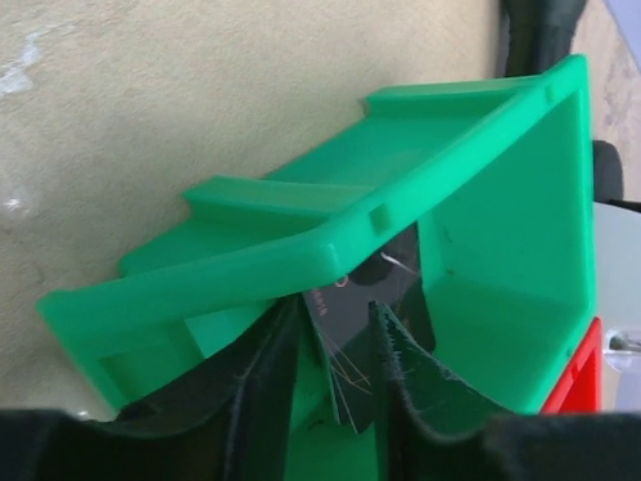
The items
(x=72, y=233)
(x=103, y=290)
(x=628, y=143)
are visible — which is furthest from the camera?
(x=628, y=143)

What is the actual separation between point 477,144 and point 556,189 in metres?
0.082

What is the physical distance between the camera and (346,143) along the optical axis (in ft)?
0.615

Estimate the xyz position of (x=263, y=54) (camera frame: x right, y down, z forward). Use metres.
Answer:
(-0.019, -0.064, 0.174)

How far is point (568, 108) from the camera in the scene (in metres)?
0.172

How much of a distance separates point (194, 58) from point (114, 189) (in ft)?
0.156

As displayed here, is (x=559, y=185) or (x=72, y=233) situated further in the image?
(x=559, y=185)

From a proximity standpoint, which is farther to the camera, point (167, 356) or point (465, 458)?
point (167, 356)

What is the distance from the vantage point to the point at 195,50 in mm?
157

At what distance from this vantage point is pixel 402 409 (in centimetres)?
7.4

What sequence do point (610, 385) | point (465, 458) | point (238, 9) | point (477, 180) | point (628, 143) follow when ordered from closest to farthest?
point (465, 458) → point (238, 9) → point (477, 180) → point (628, 143) → point (610, 385)

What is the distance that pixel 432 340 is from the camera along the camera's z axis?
0.229 meters

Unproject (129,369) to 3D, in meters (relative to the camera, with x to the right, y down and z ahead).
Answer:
(-0.043, 0.029, 0.117)

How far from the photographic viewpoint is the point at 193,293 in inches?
4.16

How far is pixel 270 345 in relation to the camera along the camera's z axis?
10.8 cm

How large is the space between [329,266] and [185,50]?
0.310 ft

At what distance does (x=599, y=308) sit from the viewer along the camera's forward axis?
11.02 inches

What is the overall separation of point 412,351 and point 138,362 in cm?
6.2

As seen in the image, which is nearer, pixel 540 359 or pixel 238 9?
pixel 238 9

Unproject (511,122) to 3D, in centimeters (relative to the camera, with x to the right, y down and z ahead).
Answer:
(5.6, -3.4, 14.2)

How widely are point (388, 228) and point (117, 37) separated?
9.4 centimetres

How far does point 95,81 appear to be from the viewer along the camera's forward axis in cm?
13.9

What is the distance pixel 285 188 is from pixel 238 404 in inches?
2.58
